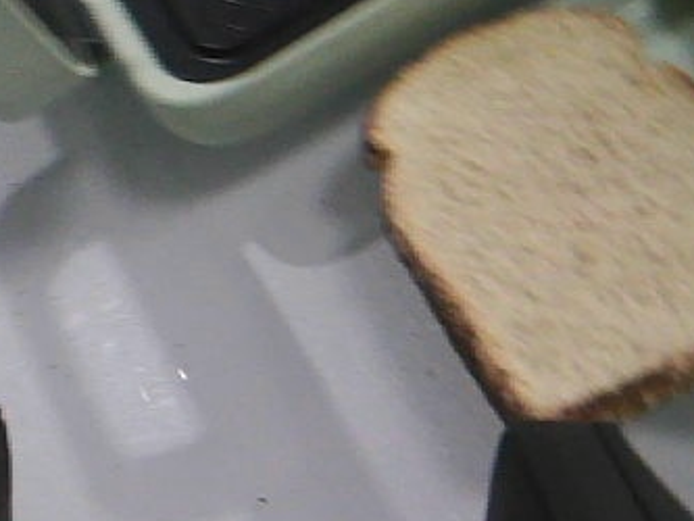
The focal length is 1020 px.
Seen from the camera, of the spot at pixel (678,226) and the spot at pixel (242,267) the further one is the spot at pixel (242,267).
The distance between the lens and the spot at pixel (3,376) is 353 millimetres.
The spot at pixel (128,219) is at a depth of 375 millimetres.
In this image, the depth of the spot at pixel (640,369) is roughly 266 millimetres.
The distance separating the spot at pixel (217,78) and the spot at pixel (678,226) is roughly 143 millimetres.
